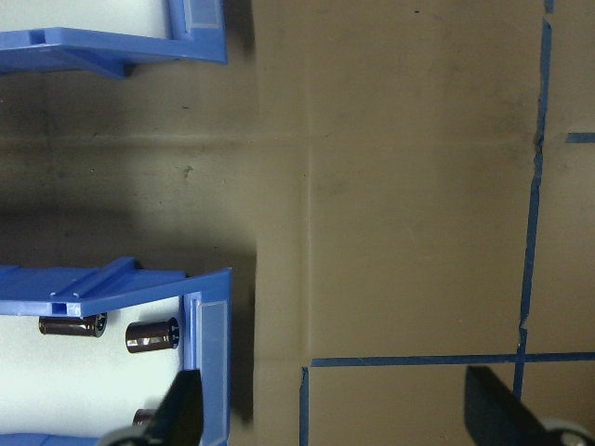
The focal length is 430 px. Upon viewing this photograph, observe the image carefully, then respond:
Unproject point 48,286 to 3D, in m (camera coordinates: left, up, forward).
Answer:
(0.208, -0.053, 0.354)

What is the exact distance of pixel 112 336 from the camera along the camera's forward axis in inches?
16.80

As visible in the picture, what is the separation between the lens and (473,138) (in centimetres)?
43.0

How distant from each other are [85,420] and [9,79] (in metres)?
0.347

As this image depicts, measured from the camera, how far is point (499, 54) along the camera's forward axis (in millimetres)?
417

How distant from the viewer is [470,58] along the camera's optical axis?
1.369ft

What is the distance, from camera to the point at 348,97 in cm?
42.0

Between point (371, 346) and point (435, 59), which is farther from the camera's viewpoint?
point (371, 346)

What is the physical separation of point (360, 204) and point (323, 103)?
107 millimetres

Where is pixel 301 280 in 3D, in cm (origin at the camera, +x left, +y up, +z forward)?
(0.0, -6.1, 45.0)

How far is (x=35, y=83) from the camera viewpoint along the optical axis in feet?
1.347

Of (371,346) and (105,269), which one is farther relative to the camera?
(371,346)

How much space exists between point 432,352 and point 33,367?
0.413 metres

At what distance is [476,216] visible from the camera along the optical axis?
1.455 ft

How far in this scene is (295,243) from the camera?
443 millimetres

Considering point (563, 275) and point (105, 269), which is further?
point (563, 275)

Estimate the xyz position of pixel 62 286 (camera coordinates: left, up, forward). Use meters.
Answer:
(0.196, -0.053, 0.353)

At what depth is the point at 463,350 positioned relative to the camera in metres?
0.468

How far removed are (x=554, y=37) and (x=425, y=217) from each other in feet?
0.700

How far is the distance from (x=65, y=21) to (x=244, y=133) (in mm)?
191

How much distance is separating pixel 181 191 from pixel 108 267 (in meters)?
0.100
